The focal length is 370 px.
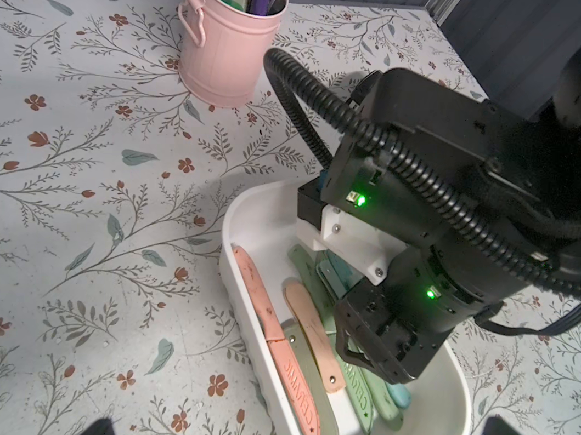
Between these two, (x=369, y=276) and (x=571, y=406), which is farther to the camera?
(x=571, y=406)

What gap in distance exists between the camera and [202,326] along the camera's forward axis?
0.311 meters

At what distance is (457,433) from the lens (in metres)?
0.280

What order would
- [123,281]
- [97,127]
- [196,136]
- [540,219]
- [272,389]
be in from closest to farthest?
[540,219] → [272,389] → [123,281] → [97,127] → [196,136]

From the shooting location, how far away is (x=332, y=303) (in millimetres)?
355

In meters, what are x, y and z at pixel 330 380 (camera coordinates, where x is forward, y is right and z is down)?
(0.320, 0.035, 0.135)

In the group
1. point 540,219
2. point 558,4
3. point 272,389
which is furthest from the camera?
point 558,4

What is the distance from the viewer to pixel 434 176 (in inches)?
6.06

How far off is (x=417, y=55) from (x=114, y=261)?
0.601 m

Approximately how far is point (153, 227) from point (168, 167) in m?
0.063

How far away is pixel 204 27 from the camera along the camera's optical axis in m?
0.359

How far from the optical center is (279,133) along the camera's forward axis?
44.9cm

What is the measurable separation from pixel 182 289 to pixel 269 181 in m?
0.149

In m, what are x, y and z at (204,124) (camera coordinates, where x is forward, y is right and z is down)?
(0.410, -0.095, -0.096)

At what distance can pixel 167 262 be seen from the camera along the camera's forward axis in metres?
0.325

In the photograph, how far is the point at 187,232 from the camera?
0.346 metres

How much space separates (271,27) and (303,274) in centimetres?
23.0

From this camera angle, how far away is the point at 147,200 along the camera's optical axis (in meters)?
0.344

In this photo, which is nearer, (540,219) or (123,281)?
(540,219)

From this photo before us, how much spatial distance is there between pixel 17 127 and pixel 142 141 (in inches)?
4.02

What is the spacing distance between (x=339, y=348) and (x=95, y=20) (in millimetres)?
416

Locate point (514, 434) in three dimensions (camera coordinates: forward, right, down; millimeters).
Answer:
(82, 51, 47)

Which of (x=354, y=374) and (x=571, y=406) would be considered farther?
(x=571, y=406)
